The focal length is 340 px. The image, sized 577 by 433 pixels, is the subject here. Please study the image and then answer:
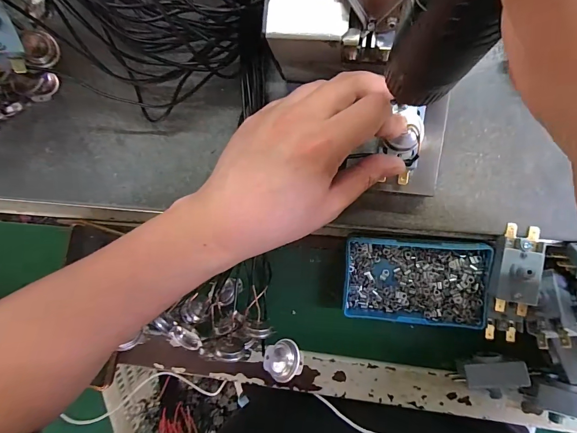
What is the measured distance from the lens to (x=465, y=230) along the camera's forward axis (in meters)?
0.267

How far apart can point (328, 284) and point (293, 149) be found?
0.576 ft

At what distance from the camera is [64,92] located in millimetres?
314

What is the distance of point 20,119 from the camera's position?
1.055ft

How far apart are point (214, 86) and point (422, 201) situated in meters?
0.200

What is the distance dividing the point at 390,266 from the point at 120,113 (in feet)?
0.917

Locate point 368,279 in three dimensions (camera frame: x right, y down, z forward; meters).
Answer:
(0.072, 0.057, 0.303)

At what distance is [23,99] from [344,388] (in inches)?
15.73

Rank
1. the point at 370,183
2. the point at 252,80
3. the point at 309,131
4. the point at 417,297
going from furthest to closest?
the point at 417,297 → the point at 252,80 → the point at 370,183 → the point at 309,131

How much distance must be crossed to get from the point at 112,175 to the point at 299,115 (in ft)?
0.672

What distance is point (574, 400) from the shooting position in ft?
0.862

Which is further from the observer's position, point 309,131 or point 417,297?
point 417,297

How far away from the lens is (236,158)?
202 millimetres

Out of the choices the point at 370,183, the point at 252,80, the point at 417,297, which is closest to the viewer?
the point at 370,183

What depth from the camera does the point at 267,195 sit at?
0.616 ft

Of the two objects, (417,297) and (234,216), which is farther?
(417,297)

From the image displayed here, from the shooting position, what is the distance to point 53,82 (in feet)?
1.020

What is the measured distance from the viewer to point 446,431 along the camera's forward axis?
298 mm

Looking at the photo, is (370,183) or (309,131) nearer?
(309,131)

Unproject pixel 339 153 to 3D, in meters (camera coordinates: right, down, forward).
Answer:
(0.028, -0.034, 0.184)

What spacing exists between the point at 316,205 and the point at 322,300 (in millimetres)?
154

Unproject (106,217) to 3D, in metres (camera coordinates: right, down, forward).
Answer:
(-0.186, 0.001, 0.343)

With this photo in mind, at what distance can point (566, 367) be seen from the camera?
0.266m
